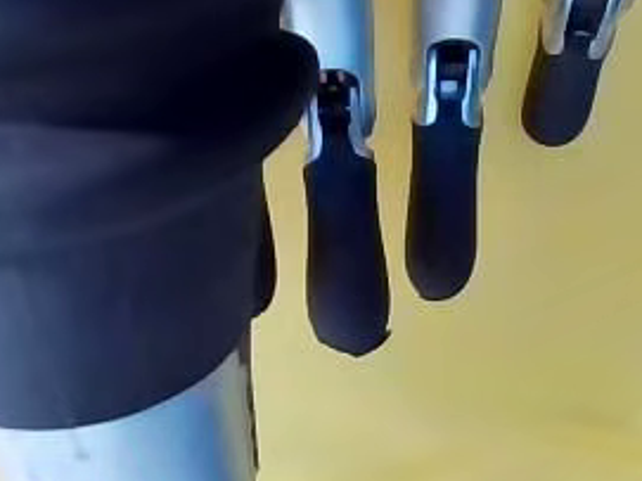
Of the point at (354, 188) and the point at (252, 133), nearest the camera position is the point at (252, 133).
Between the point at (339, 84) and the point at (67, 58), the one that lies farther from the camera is the point at (339, 84).
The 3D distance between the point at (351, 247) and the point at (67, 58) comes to 90 mm.
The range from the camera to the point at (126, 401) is 69 mm.
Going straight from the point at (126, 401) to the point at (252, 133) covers 28 mm.
